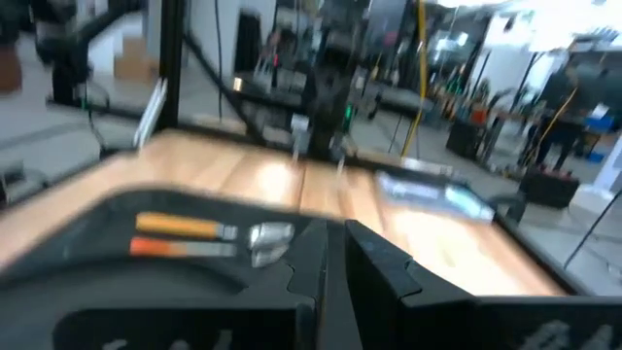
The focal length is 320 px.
How far into the scene is the point at [56, 267], counting from the camera? (in m) Format: JSON
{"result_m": 0.288}
Between the point at [473, 60] and the point at [119, 112], which is nearer the lens? Format: JSON
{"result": "point at [119, 112]"}
Is the point at [238, 167] nearer the camera than the point at [339, 170], or is it the reverse? Format: JSON
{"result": "point at [238, 167]"}
Find the real distance, not the image one, between the point at [339, 170] and the point at [473, 60]. (in m) Format: JSON
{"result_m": 4.420}
